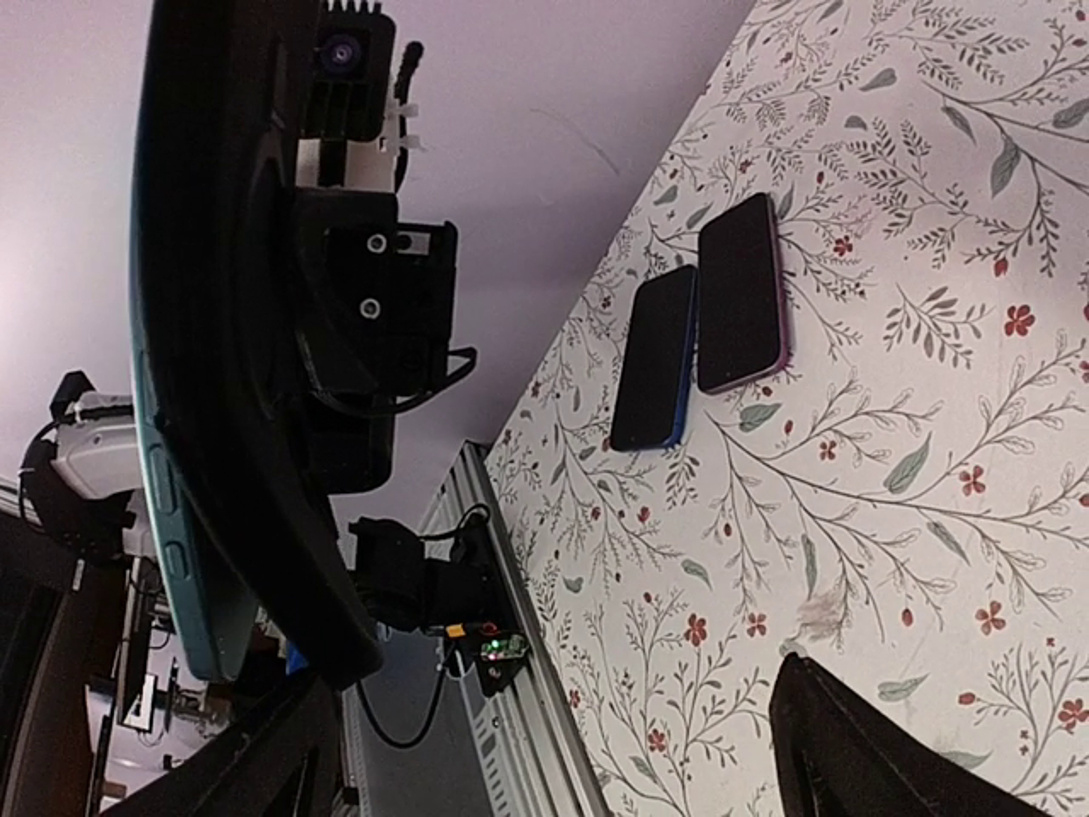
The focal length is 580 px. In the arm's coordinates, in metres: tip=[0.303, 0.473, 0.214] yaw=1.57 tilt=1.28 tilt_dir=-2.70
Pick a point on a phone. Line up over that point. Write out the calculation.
Phone: pixel (655, 375)
Where the gripper would land: (947, 677)
Offset right in the picture: about -0.143 m
Offset up in the picture: about 0.251 m
Picture right, in the arm's axes = (cos(yaw), sin(yaw)) = (cos(1.57), sin(1.57)) = (0.001, 1.000)
Picture up, in the arm's axes = (-sin(yaw), cos(yaw)) = (-1.000, 0.001)
Move = offset right * picture right + offset up * picture up = -0.143 * (0.001, 1.000) + 0.251 * (-1.000, 0.001) = (-0.251, -0.143) m
Target = tip + move = (0.303, 0.473) + (-0.251, -0.143) = (0.052, 0.330) m
Length of the move = sqrt((-0.251)^2 + (-0.143)^2) = 0.289 m
Lined up before the move (within 0.02 m)? 0.289 >= 0.02, so no
